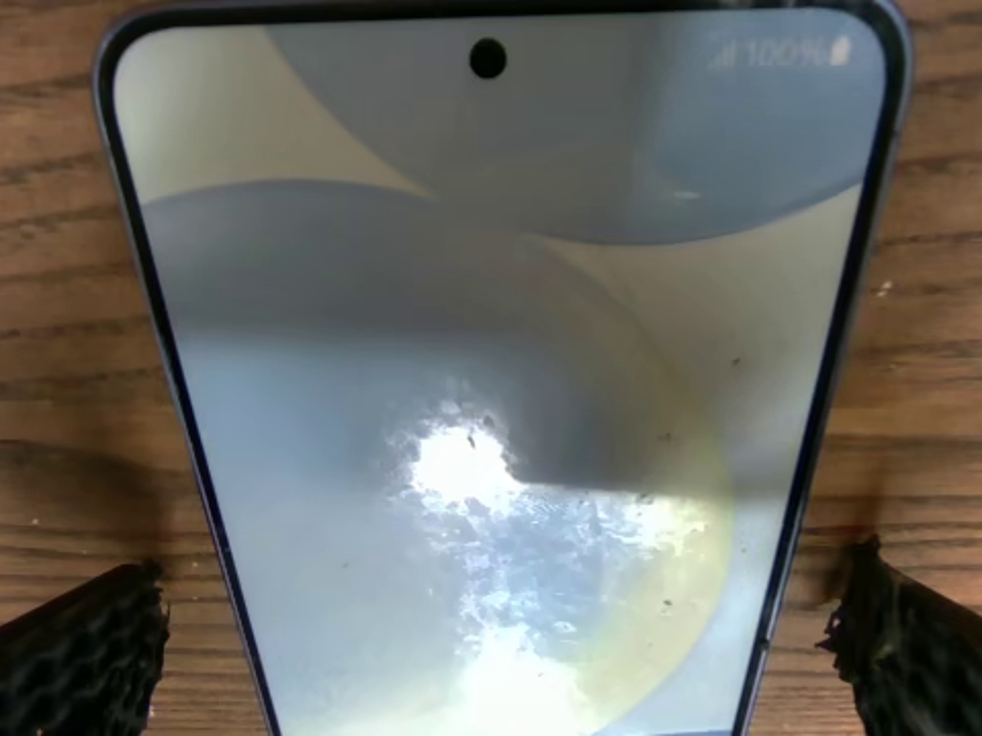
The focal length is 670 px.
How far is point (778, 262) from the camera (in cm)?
7.1
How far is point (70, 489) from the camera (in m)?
0.094
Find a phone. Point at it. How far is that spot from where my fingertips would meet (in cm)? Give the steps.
Where the fingertips would meet: pixel (473, 605), depth ≈ 9.5 cm
Phone: pixel (500, 369), depth ≈ 7.7 cm
Ahead = object depth - fingertip depth = 7.7 - 9.5 = -1.8 cm
Right of the fingertips ≈ 0.3 cm
Down from the fingertips ≈ -3.4 cm
Straight-line distance = √(ahead² + right² + down²) = √((-1.8)² + 0.3² + (-3.4)²) = 3.9 cm
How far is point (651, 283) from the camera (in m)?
0.073
